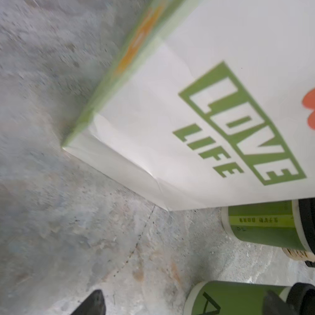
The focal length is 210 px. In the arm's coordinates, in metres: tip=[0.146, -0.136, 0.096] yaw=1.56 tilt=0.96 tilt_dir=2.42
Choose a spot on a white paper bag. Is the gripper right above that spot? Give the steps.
White paper bag: at (277, 51)
Going straight down, the gripper lands at: (96, 270)
Gap right in the picture ≈ -0.011 m (measured in the arm's xy plane; from this camera angle, the point appears right of the landing spot)
Gap up in the picture ≈ 0.079 m
Picture right, in the arm's axes = (cos(yaw), sin(yaw)) = (cos(1.56), sin(1.56)) = (0.011, 1.000)
Picture up, in the arm's axes = (-sin(yaw), cos(yaw)) = (-1.000, 0.011)
Move = gap right × picture right + gap up × picture up = -0.011 × (0.011, 1.000) + 0.079 × (-1.000, 0.011) = (-0.079, -0.010) m
Goal = tip + move = (0.146, -0.136) + (-0.079, -0.010) = (0.067, -0.146) m
Distance to move = √((-0.079)² + (-0.010)²) = 0.080 m
Lined up (within 0.02 m)? 0.080 ≥ 0.02, so no
